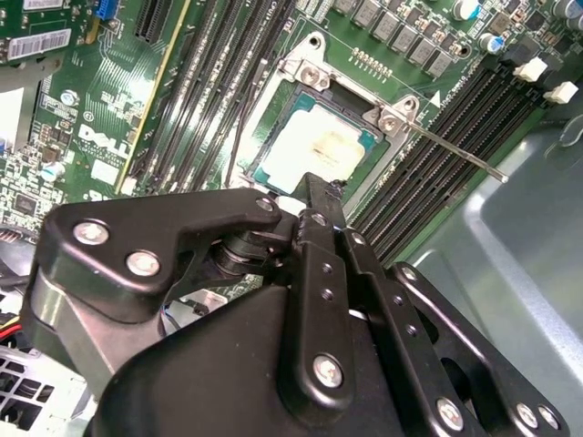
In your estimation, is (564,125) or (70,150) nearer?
(564,125)

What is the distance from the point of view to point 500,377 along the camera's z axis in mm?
88

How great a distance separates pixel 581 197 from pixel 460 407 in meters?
0.133

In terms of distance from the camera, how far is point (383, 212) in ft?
0.691

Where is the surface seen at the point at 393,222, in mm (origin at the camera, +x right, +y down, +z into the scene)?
(62, 4, 214)

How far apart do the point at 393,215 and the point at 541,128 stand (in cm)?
8.6

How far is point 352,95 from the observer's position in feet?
0.574

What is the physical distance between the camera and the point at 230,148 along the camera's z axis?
19.1cm

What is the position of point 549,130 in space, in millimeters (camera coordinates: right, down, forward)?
(131, -44, 180)

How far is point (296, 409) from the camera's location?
0.059m

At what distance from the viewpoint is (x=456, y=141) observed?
18.6 centimetres

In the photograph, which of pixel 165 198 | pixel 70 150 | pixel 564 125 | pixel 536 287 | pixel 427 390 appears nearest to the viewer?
pixel 427 390

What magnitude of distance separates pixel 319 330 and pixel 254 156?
0.447ft

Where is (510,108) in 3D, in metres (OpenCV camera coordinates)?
(0.108, -0.053, 0.175)

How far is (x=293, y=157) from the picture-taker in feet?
0.610

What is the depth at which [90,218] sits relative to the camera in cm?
7.1

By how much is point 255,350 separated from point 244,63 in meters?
0.141

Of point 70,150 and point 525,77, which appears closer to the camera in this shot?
point 525,77

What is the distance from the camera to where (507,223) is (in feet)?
0.595

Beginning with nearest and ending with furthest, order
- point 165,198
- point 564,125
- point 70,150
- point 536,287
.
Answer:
point 165,198 < point 536,287 < point 564,125 < point 70,150

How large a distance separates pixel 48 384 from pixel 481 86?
307mm

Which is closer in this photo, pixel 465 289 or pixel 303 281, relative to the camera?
pixel 303 281

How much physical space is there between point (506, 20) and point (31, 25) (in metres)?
0.185
